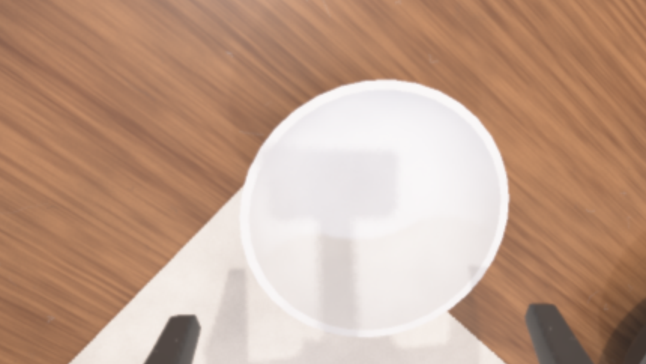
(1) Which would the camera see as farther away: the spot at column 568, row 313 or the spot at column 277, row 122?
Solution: The spot at column 568, row 313.
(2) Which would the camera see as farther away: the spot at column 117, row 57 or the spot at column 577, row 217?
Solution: The spot at column 577, row 217.
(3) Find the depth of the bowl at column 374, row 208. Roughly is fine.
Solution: 7 inches.
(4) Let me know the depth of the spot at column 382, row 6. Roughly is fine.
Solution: 6 inches.
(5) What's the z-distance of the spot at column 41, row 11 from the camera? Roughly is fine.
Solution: 6 inches.
